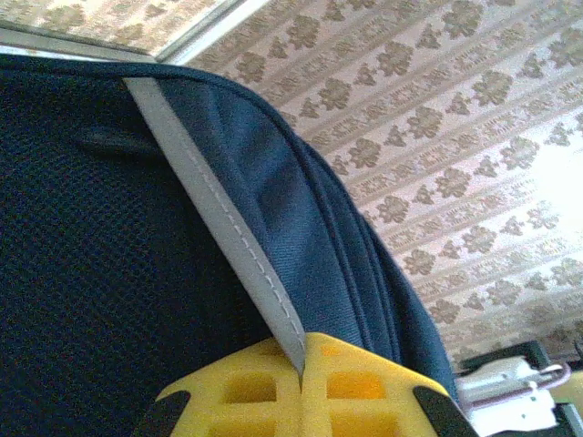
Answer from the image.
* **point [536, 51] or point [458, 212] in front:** point [536, 51]
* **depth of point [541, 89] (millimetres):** 657
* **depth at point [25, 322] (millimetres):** 72
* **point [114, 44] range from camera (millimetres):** 655
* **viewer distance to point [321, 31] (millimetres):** 719
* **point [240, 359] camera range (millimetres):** 75
